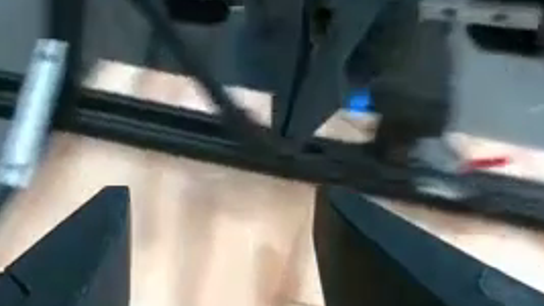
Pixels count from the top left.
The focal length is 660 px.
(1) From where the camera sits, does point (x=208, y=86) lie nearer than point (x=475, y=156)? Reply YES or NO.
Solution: YES.
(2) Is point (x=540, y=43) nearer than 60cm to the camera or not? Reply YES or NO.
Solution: YES.
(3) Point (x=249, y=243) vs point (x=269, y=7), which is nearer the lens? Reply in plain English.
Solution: Of point (x=249, y=243) and point (x=269, y=7), the lower depth value goes to point (x=269, y=7).
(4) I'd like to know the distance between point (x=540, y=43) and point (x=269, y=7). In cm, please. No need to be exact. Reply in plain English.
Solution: Taking depth into account, point (x=540, y=43) and point (x=269, y=7) are 11cm apart.
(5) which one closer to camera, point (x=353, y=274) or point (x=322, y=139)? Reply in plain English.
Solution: Of point (x=353, y=274) and point (x=322, y=139), the one in front from the camera's view is point (x=353, y=274).
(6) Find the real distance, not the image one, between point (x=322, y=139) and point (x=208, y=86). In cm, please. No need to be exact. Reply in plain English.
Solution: The vector from point (x=322, y=139) to point (x=208, y=86) has a length of 16cm.
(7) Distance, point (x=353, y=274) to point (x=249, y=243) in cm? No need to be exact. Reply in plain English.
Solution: In the real scene, point (x=353, y=274) and point (x=249, y=243) are separated by 52cm, point to point.
